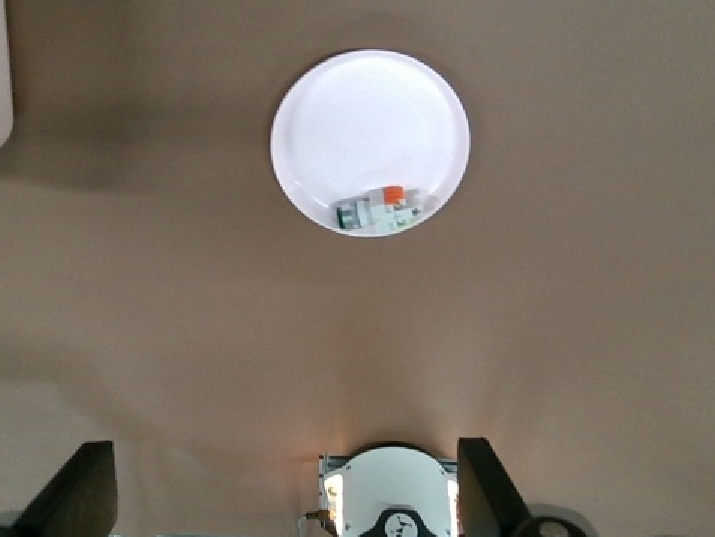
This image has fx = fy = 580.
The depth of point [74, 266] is 0.633 m.
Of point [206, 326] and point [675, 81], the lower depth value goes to point [675, 81].
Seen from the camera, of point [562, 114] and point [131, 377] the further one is point [131, 377].
